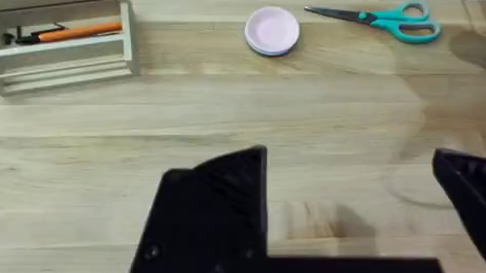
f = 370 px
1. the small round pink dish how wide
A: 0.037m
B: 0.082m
B
